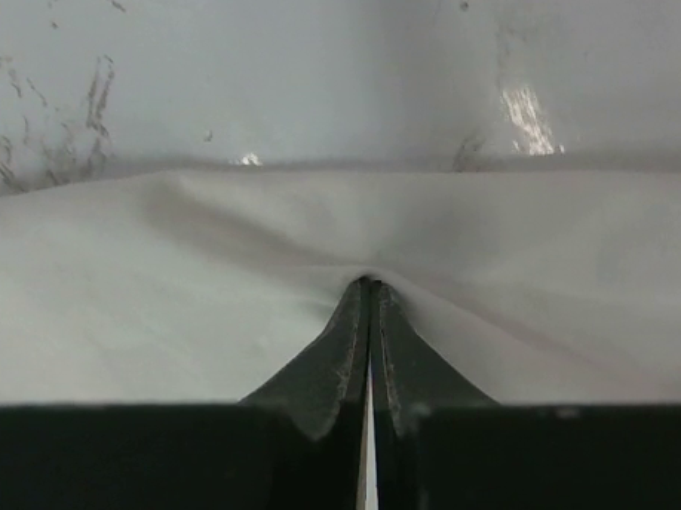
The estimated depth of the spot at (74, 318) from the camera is 16.6 cm.
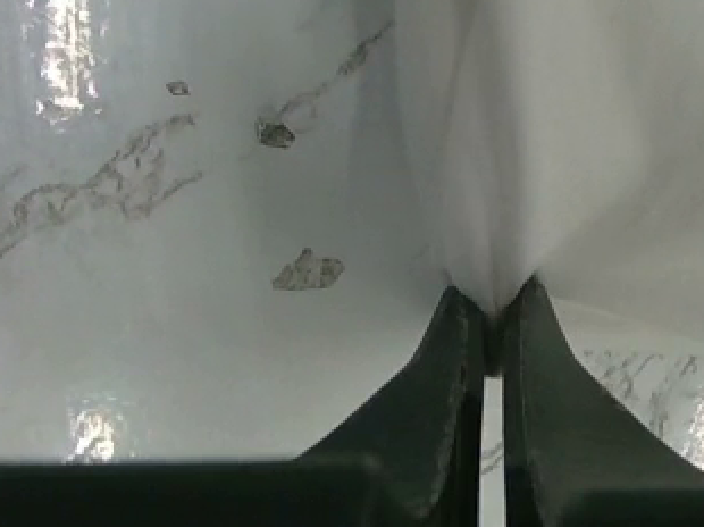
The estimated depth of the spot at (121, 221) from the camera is 13.9 cm.
